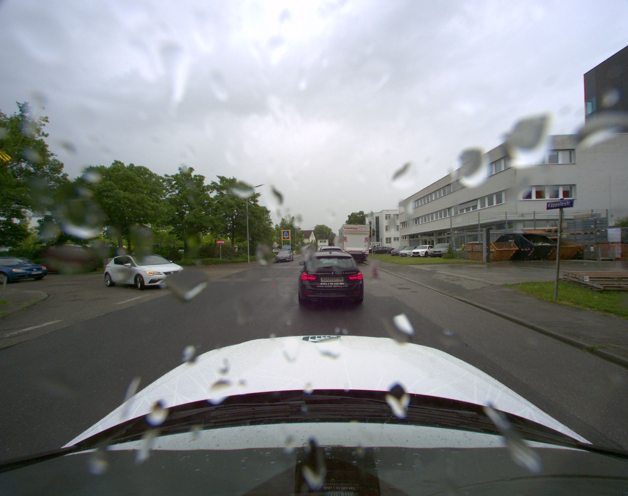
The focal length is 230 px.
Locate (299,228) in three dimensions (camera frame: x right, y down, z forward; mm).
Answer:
(-5729, -5490, 70602)

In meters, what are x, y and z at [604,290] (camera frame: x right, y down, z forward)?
(7.97, 1.21, 6.55)

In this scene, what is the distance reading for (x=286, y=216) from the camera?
71.7 meters

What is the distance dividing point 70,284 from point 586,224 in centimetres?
3321

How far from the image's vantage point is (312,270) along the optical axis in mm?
5931

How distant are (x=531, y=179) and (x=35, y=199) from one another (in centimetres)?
4838

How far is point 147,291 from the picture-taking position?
9308mm

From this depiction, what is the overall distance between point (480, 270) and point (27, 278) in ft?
83.2

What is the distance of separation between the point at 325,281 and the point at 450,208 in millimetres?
39043

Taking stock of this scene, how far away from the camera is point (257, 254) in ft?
105

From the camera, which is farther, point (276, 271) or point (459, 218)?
point (459, 218)

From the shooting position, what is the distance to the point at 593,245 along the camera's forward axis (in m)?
17.3

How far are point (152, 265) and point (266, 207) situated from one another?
71.4 feet

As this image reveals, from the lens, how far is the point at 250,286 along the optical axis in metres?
9.53

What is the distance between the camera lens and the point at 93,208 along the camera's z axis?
52.3 feet

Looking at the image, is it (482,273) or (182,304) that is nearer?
(182,304)

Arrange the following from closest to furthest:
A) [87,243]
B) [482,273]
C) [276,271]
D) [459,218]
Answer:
[482,273], [276,271], [87,243], [459,218]

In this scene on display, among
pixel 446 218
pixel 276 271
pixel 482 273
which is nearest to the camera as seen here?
pixel 482 273

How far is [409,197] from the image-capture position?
53.6 m

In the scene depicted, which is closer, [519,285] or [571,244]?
[519,285]

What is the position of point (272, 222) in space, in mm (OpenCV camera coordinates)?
(-8274, -4326, 42273)

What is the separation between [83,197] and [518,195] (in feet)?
125

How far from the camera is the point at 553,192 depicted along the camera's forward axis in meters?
29.8
